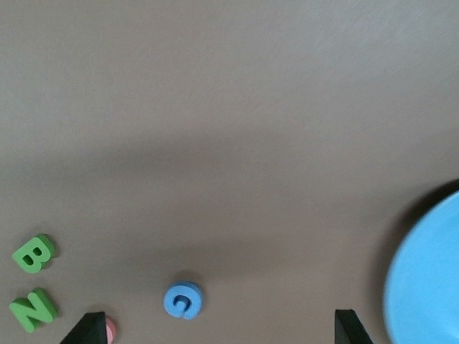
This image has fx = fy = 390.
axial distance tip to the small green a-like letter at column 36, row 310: 166 mm.
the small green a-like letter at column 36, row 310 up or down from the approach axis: Down.
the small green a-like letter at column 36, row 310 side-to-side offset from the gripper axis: Left: 171 mm.
